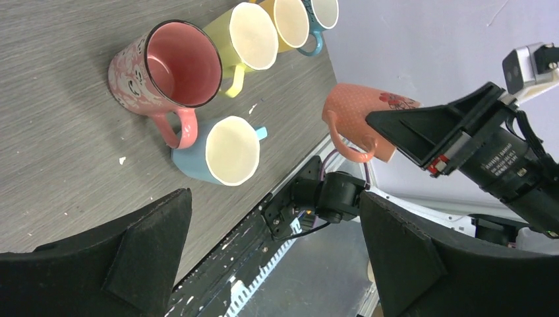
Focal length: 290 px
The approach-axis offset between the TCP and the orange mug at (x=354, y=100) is 7.5 in.
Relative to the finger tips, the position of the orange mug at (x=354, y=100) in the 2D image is higher.
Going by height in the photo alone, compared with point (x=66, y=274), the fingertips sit higher.
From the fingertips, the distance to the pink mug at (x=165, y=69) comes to 11.8 in.
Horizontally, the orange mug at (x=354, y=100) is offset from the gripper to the right.
